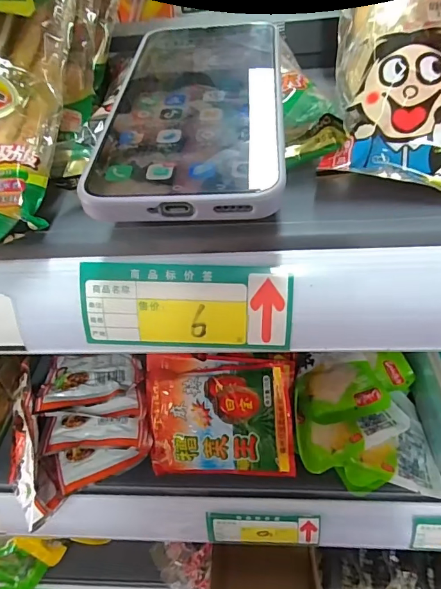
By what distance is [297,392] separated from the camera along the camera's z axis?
0.37 meters

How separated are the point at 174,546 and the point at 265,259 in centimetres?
54.0

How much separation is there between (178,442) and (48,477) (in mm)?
116

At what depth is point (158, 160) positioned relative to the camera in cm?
15.9

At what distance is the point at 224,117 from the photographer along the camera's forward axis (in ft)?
0.58

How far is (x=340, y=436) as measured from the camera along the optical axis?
1.120ft

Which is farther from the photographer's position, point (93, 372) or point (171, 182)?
point (93, 372)

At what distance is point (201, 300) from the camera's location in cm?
18.0

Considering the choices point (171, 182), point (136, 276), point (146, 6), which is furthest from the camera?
point (146, 6)

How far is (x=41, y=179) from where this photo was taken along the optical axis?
19.3 centimetres

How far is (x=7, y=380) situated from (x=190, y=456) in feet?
0.65

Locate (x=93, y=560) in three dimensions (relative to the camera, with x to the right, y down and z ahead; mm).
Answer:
(-178, 374, 601)

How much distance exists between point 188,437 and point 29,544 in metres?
0.37

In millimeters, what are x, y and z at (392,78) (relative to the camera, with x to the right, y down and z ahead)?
(80, -101, 199)

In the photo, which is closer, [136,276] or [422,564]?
[136,276]

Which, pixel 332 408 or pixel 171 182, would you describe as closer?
pixel 171 182

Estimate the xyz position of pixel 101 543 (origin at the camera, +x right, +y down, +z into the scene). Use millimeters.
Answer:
(-169, 352, 605)

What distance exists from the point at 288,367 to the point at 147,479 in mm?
157

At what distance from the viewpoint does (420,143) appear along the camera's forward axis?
19.4cm

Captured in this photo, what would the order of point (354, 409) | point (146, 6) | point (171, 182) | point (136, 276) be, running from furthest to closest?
1. point (146, 6)
2. point (354, 409)
3. point (136, 276)
4. point (171, 182)

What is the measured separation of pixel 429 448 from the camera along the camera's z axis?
14.08 inches

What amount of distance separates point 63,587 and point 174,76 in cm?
66.5

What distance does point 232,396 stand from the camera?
0.37 metres
